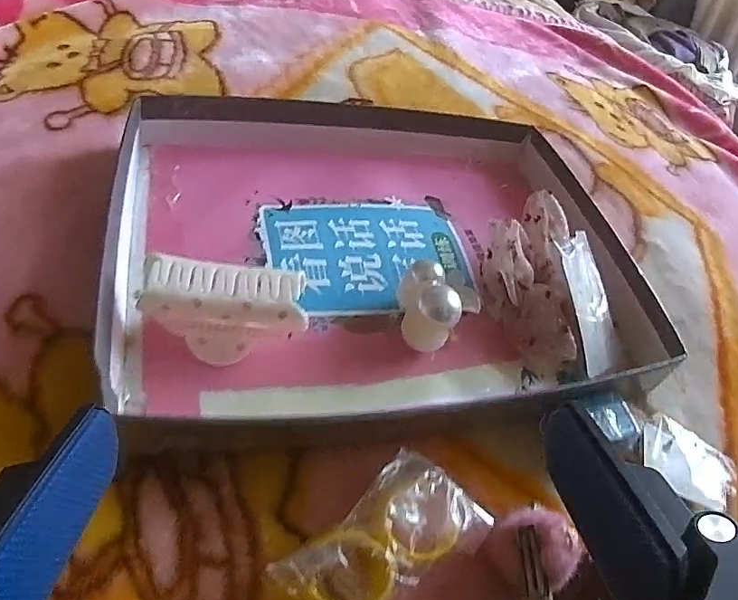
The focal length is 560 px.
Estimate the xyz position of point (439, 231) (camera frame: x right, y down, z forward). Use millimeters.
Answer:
(45, -43, 350)

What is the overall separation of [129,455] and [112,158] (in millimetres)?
201

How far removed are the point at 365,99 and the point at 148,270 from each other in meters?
0.279

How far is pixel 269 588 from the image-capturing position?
194 mm

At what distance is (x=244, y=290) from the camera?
0.778 feet

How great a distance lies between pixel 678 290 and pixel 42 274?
42.6 cm

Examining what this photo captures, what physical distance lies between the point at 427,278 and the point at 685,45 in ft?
4.919

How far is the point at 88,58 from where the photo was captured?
0.395m

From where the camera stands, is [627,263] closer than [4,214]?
No

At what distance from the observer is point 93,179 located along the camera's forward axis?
305mm

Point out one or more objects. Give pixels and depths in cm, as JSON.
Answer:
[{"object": "shallow cardboard box", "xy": [600, 220], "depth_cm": 35.6}]

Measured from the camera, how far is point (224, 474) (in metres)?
0.223

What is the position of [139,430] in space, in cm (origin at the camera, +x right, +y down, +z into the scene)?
(-8.4, 4.9, 19.1)

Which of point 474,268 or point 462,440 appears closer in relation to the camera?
point 462,440

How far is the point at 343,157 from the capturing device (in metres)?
0.381

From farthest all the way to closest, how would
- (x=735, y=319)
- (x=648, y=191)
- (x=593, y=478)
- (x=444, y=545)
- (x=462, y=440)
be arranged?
1. (x=648, y=191)
2. (x=735, y=319)
3. (x=462, y=440)
4. (x=444, y=545)
5. (x=593, y=478)

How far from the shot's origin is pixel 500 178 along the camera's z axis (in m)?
0.416

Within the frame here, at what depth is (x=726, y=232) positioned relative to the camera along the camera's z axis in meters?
0.476
